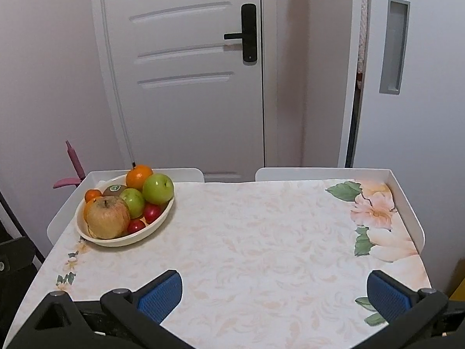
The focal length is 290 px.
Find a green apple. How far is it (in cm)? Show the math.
Location: (159, 185)
Opposite edges: (154, 204), (162, 173)
Size in the image = √((162 - 154)² + (204 - 173)²) = 32 px
Actual size ≈ 5.3 cm
Depth = focal length · actual size / size in the image = 290 · 5.3 / 32 = 48.0 cm
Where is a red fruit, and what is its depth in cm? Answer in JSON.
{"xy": [152, 212], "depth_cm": 46.5}
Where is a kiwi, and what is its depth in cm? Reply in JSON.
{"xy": [120, 189], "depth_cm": 49.1}
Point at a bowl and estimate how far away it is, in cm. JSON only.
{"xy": [81, 226], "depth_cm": 43.7}
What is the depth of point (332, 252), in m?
0.428
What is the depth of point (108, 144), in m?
1.330
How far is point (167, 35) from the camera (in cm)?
110.0
